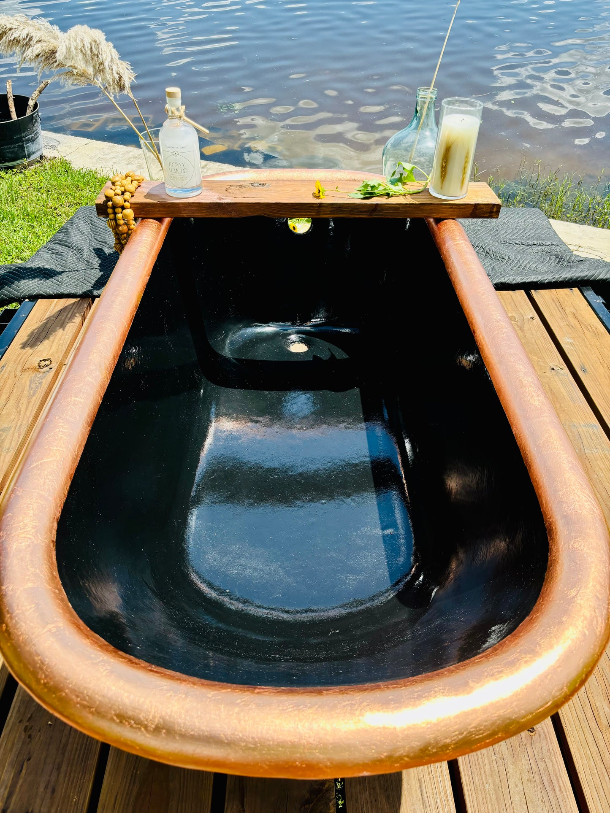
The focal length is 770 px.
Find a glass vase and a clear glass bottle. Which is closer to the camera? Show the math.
Glass vase: pixel (414, 136), depth ≈ 175.3 cm
Clear glass bottle: pixel (179, 150), depth ≈ 152.2 cm
Compare the depths: 152.2 < 175.3
Closer: clear glass bottle
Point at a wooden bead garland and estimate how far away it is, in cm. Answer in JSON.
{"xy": [121, 206], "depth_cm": 154.5}
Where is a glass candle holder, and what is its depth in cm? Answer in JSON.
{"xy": [455, 147], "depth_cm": 152.2}
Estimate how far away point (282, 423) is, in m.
1.733
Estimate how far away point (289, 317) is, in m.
2.008
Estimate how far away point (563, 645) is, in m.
0.886
